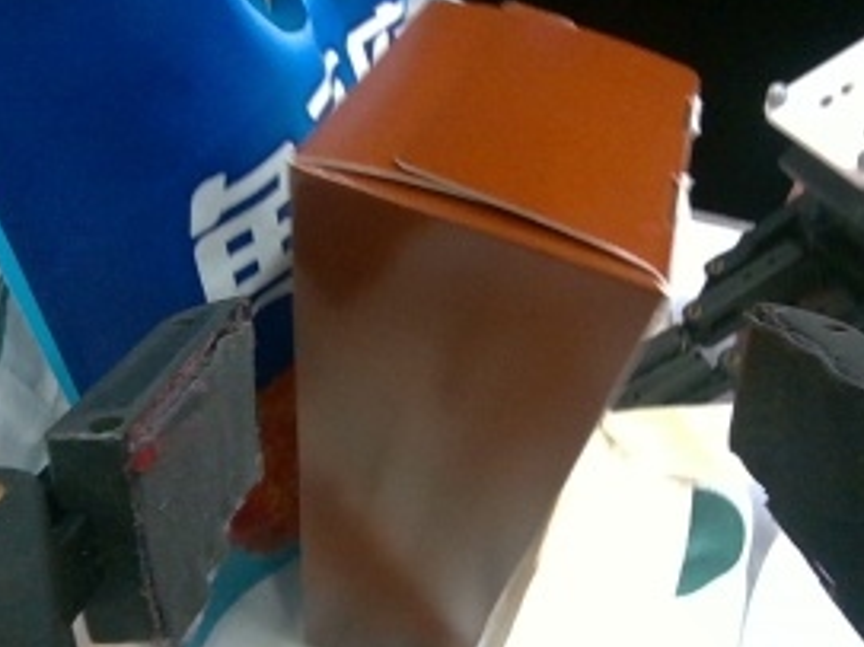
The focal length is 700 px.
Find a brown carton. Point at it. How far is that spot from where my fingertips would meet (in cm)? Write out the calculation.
Where the fingertips would meet: pixel (492, 368), depth ≈ 11.4 cm
Brown carton: pixel (432, 218), depth ≈ 9.4 cm
Ahead = object depth - fingertip depth = 9.4 - 11.4 = -2.0 cm
Right of the fingertips ≈ -1.0 cm
Down from the fingertips ≈ -2.2 cm
Straight-line distance = √(ahead² + right² + down²) = √((-2.0)² + (-1.0)² + (-2.2)²) = 3.1 cm
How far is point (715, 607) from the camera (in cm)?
23.6
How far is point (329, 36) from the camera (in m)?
0.167
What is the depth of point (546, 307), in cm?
9.9
